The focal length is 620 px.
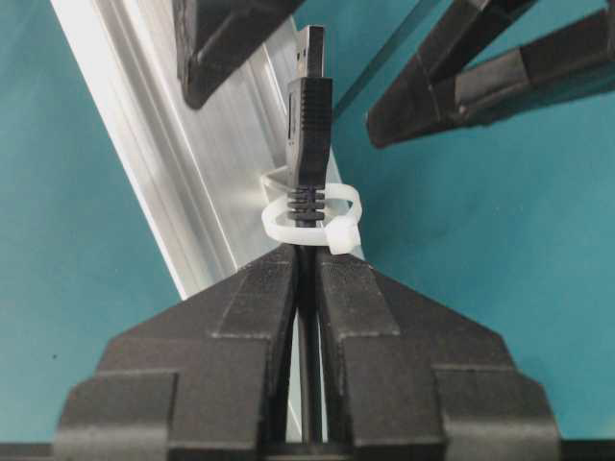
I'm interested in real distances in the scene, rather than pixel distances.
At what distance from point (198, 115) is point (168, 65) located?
0.016 metres

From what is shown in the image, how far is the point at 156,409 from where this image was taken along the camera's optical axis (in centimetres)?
6.7

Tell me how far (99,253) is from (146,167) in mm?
42

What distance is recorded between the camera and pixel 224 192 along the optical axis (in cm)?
19.5

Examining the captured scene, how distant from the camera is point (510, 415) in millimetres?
68

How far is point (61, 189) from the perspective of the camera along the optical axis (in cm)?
20.0

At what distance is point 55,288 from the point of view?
210mm

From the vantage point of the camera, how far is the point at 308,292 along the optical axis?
0.506 ft

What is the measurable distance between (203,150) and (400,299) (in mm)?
106

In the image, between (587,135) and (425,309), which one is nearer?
(425,309)

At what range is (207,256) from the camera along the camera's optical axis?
201 millimetres

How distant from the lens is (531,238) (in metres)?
0.260

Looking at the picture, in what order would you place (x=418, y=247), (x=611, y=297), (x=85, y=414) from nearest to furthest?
(x=85, y=414) → (x=418, y=247) → (x=611, y=297)

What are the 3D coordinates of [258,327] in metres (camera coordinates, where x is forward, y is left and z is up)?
(0.090, 0.007, -0.013)

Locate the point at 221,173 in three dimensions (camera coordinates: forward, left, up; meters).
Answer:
(0.194, 0.026, 0.021)

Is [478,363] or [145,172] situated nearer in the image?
[478,363]

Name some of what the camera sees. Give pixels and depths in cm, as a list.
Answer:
- plug (309, 96): 14.0 cm

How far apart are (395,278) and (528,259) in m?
0.060
